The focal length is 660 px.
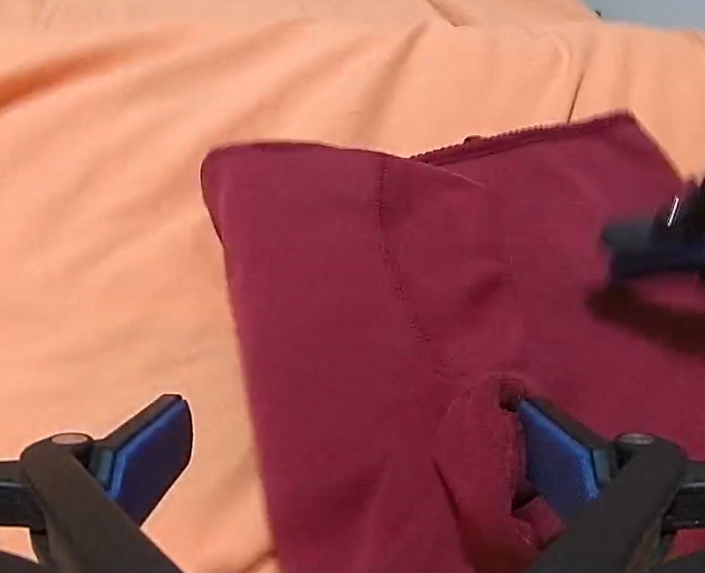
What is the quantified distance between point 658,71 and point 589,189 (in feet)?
0.726

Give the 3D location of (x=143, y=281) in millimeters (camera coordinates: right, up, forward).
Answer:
(-93, 2, 283)

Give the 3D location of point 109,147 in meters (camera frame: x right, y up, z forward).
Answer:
(-0.134, 0.075, 0.340)

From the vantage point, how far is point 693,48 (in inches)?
21.84

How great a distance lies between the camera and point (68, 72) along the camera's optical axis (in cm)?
37.5

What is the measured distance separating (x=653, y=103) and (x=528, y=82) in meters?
0.108

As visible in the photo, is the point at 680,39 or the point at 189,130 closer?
the point at 189,130

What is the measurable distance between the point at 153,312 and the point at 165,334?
13mm

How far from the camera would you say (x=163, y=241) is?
301 mm

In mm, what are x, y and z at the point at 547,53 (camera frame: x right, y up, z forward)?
(155, 183, 481)

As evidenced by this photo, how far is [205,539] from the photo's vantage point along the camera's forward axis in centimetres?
20.3

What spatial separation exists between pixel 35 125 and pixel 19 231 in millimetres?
84

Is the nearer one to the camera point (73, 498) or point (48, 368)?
point (73, 498)

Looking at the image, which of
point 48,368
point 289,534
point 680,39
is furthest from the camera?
point 680,39

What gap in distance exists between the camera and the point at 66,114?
1.144 ft

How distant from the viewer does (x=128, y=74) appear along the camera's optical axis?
37.8 centimetres

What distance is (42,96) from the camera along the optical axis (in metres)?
0.356

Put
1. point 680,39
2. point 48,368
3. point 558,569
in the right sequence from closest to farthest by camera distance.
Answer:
point 558,569 < point 48,368 < point 680,39

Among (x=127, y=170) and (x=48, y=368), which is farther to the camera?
(x=127, y=170)

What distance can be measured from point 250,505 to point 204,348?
0.074 m

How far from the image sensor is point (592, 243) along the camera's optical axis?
0.326 m

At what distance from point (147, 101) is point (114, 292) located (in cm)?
14.8

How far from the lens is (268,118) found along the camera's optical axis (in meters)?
0.379
